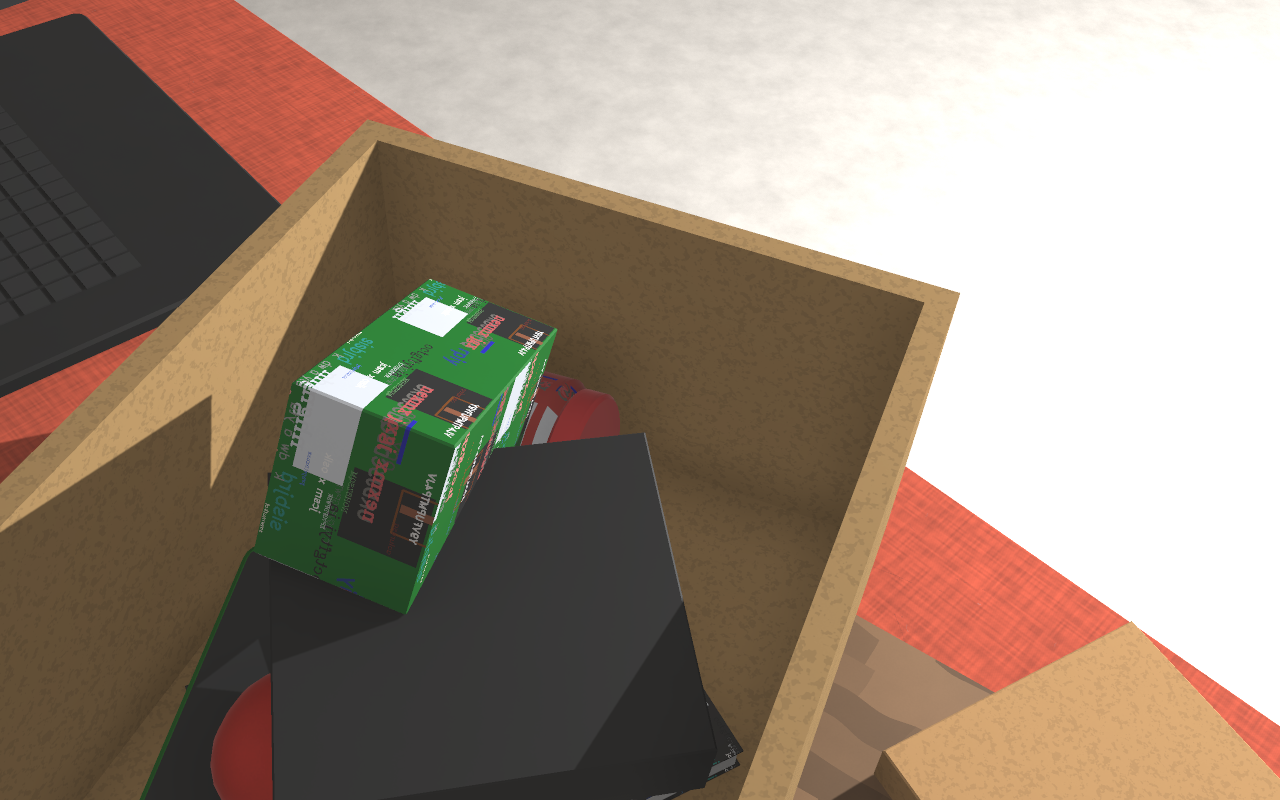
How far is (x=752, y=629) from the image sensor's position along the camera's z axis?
2.054 feet

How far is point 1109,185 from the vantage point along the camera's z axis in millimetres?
2059

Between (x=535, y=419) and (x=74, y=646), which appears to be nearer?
(x=74, y=646)

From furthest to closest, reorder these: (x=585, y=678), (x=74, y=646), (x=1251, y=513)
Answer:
(x=1251, y=513) > (x=74, y=646) > (x=585, y=678)

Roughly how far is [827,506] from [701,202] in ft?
4.453

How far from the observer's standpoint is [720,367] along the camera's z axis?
0.626 metres

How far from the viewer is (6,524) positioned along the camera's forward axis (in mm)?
445

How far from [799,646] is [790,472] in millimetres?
239

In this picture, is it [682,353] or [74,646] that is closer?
[74,646]

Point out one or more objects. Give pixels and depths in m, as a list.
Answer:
- box [503,651]: 0.452 m

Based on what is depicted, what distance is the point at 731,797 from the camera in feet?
1.851

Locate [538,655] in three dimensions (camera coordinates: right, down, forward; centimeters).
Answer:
(-3.7, 9.2, 45.2)

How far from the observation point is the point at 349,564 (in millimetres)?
453

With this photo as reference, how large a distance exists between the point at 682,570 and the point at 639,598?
18.2 centimetres

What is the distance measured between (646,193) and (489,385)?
1540 mm

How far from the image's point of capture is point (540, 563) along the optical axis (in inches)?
18.67

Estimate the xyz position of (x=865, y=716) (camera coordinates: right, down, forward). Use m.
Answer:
(0.108, 0.151, 0.597)

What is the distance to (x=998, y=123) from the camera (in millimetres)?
2167
